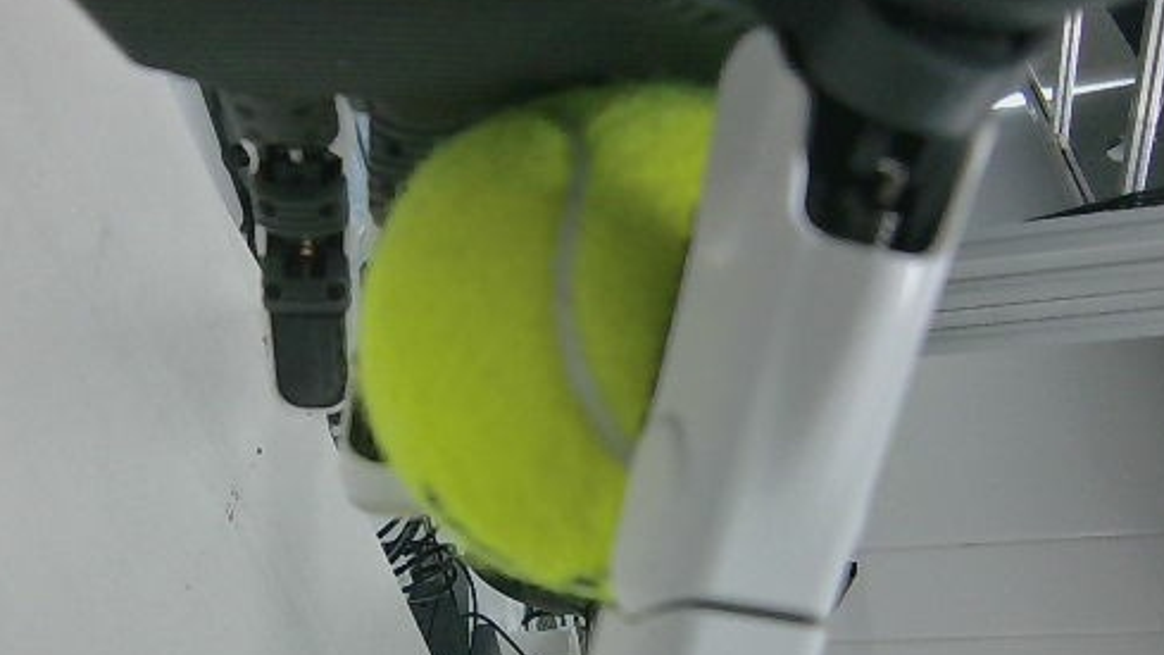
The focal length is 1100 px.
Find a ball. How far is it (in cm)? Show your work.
Position in the image: (515, 353)
Edges: (462, 550), (564, 95)
Size in pixels = sqrt((564 - 462)^2 + (550 - 95)^2) = 466 px
True size ≈ 4.6 cm
Distance = focal length * true size / size in pixels = 1100 * 4.6 / 466 = 10.9 cm
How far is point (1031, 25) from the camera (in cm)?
6.9
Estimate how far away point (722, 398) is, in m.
0.084
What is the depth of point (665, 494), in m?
0.088
